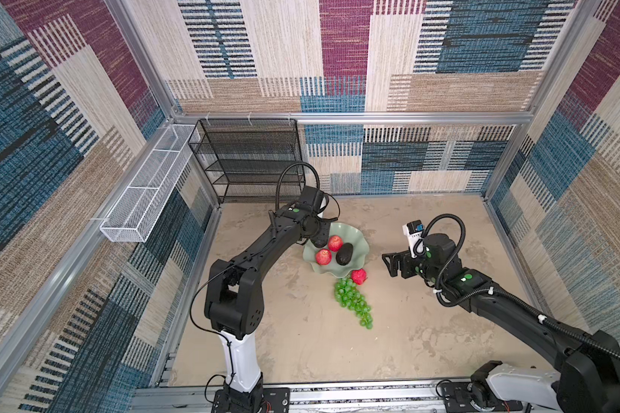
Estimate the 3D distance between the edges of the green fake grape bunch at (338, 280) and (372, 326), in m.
0.176
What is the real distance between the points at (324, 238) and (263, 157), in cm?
48.4
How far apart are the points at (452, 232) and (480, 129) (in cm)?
39.3
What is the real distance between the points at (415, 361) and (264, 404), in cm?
42.7
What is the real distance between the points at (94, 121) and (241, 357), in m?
0.636
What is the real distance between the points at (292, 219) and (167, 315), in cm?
61.1
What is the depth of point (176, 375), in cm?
80.2
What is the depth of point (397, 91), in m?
0.919
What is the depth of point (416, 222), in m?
0.734
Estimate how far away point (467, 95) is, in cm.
93.4
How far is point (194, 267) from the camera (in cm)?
108.4
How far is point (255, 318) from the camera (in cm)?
54.2
